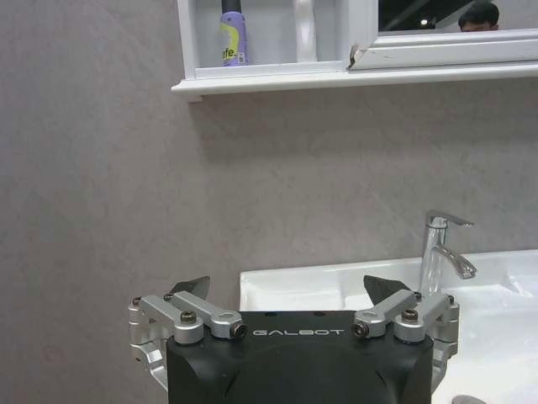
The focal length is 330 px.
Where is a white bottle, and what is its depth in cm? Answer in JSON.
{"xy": [305, 23], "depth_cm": 57.4}
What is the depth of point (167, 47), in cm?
63.7
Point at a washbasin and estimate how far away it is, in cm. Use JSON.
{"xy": [493, 368], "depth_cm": 62.1}
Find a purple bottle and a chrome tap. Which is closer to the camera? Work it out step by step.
Purple bottle: at (232, 20), depth: about 56.4 cm
Chrome tap: at (438, 220), depth: about 63.2 cm
Depths: 56.4 < 63.2
Closer to the camera: purple bottle
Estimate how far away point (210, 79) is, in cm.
55.6
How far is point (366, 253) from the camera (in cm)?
73.8
